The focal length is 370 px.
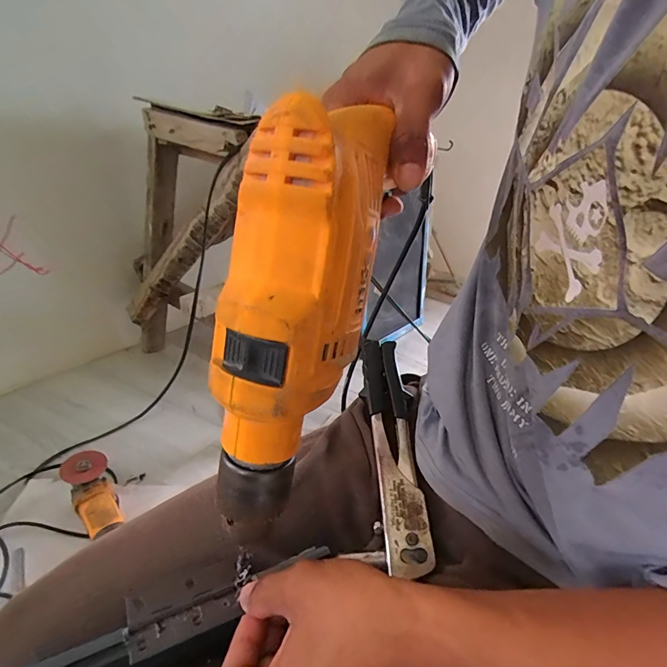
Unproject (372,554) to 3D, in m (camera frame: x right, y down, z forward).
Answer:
(0.032, 0.181, 0.305)

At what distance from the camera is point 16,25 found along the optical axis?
51.0 cm

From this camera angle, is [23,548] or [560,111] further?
[23,548]

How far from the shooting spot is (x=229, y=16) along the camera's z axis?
35.10 inches

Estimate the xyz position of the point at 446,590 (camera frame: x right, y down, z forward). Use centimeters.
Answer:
(5.6, 12.8, 18.6)

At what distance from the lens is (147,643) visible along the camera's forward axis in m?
0.21

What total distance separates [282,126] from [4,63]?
77.7cm

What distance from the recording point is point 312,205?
157 mm

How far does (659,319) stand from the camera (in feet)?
0.45

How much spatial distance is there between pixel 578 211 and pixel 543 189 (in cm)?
3.1

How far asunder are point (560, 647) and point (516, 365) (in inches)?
5.49

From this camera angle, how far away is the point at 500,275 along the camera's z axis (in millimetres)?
282

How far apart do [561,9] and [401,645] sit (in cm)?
32.4

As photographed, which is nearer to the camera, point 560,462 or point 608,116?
point 608,116

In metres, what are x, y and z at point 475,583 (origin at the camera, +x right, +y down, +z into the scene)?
(0.106, 0.186, 0.277)

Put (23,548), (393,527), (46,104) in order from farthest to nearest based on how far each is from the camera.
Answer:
(46,104) → (23,548) → (393,527)

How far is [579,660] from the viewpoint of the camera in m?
0.16

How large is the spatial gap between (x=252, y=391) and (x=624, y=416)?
0.17m

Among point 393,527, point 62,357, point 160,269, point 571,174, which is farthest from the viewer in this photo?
point 62,357

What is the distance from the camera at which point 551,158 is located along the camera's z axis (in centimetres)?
18.8

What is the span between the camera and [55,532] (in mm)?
735

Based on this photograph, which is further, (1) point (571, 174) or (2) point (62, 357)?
(2) point (62, 357)

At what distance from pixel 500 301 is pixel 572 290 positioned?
0.10m
